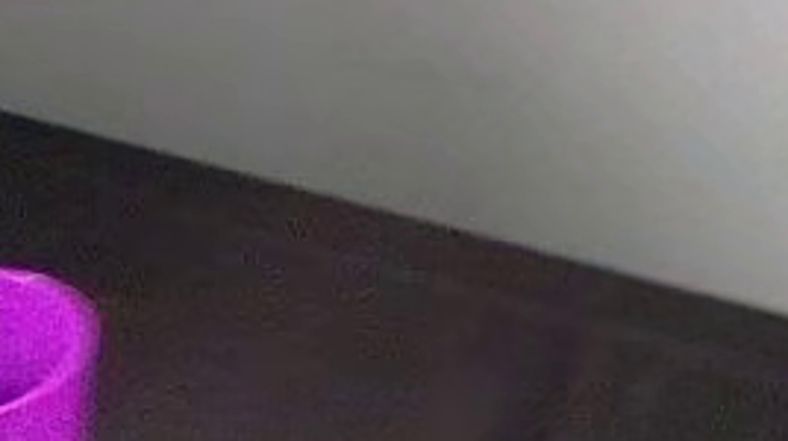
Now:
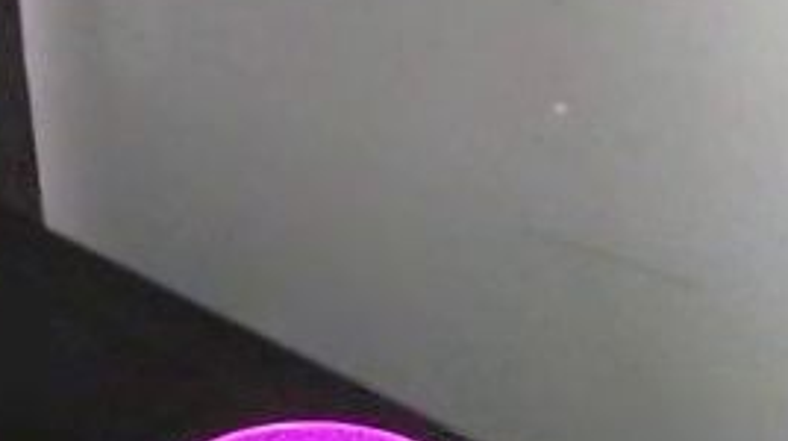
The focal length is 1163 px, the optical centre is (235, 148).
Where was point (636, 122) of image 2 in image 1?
out of view
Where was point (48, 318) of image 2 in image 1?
out of view
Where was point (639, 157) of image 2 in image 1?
out of view
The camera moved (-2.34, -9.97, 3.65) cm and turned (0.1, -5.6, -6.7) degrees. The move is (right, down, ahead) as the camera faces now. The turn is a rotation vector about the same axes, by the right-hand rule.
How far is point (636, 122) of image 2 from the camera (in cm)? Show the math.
In image 1: out of view, so can't triangulate
Depth ≈ 70.6 cm
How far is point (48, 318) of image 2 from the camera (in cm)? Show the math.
In image 1: out of view, so can't triangulate
Depth ≈ 54.2 cm
